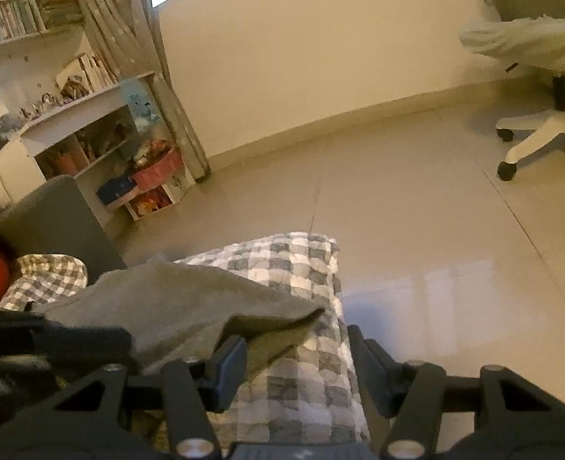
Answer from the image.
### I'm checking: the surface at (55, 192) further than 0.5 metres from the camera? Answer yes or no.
Yes

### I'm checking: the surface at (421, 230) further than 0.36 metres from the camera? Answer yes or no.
Yes

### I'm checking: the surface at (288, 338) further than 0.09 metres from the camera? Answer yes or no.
Yes

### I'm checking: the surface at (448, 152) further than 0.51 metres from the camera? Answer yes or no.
Yes

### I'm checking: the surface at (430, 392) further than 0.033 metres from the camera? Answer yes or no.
Yes

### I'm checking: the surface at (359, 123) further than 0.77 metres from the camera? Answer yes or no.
Yes

